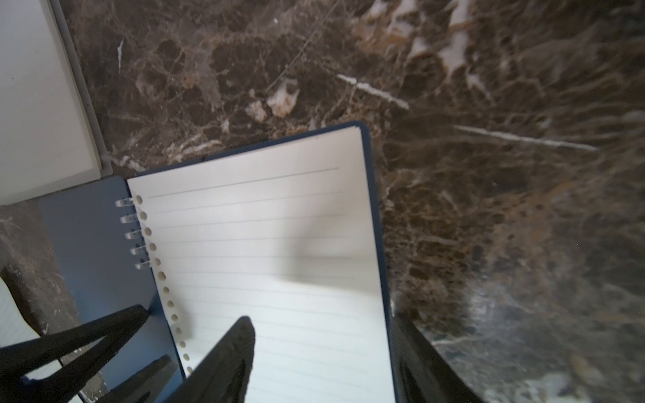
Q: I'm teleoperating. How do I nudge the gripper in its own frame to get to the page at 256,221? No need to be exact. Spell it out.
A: Left: three centimetres, up: three centimetres and forward: three centimetres.
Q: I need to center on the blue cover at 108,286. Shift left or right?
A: Left.
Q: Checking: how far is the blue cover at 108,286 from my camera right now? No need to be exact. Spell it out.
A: Eighteen centimetres.
